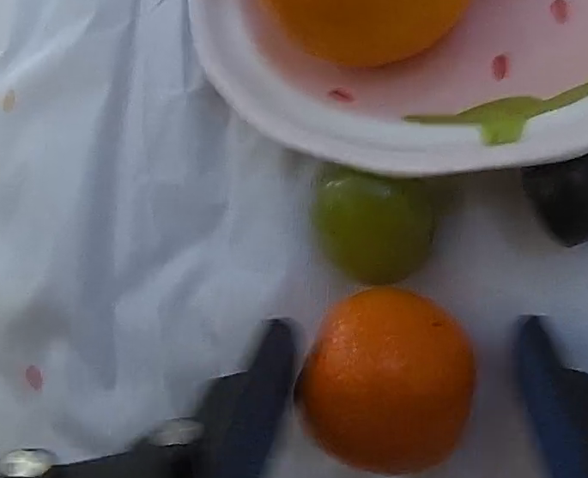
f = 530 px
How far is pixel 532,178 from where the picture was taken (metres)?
Measured from the camera, pixel 532,178 is 0.104 m away.
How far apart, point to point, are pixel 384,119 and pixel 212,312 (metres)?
Going straight from pixel 384,119 to pixel 212,312 covers 0.078 m.
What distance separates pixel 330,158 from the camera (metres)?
The camera sees pixel 330,158 at a depth of 0.123 m.
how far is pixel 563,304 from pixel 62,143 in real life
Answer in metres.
A straight line from pixel 62,143 to pixel 563,304 would be 0.191 m long.
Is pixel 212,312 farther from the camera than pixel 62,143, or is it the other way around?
When pixel 212,312 and pixel 62,143 are compared by camera distance, the farther is pixel 62,143.
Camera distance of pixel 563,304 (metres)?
From the look of it, pixel 563,304 is 0.108 m from the camera.
